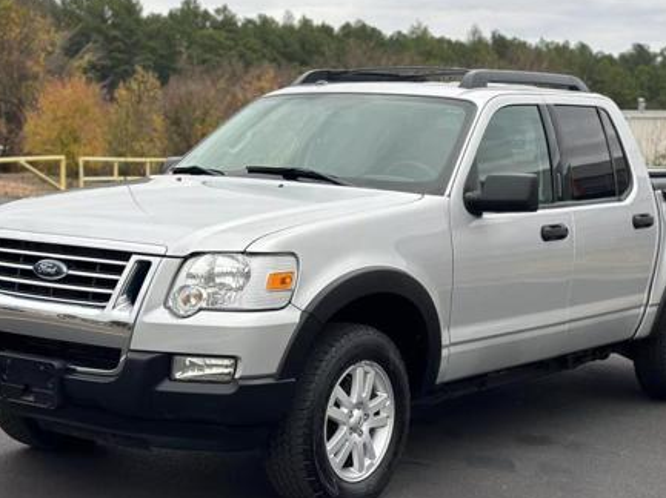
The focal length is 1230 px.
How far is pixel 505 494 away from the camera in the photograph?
5.61m

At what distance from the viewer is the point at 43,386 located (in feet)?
15.7

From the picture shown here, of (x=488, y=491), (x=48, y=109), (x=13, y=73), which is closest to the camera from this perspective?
(x=488, y=491)

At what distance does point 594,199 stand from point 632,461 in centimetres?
148

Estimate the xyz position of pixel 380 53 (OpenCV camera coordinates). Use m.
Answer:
(2.55, -10.49, 66.14)

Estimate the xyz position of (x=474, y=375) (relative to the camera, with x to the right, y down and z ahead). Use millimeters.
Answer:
(699, 626, 6050)

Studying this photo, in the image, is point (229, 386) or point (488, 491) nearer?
point (229, 386)

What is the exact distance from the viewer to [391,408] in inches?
213

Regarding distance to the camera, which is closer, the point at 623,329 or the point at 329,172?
the point at 329,172

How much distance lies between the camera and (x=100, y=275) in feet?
15.6

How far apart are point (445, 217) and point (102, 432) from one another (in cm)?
187

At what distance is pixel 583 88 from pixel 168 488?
11.7 ft

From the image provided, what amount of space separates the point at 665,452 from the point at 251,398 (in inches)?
110

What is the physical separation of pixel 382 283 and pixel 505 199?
0.80 metres

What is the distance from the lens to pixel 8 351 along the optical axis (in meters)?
5.04

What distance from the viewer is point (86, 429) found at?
191 inches

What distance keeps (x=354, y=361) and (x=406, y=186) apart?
1030 mm

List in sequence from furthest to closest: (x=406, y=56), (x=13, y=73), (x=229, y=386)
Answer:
(x=406, y=56) > (x=13, y=73) > (x=229, y=386)

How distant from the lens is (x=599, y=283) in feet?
22.1

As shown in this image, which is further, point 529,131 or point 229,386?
point 529,131

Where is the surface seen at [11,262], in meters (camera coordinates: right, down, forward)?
(-1.32, 0.05, 5.07)

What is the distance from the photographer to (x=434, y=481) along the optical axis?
19.0ft

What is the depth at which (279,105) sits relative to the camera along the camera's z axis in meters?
6.84
